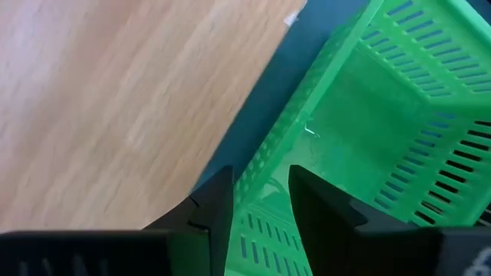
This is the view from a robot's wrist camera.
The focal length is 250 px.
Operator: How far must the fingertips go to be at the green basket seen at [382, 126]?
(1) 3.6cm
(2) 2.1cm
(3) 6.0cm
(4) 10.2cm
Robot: (4)
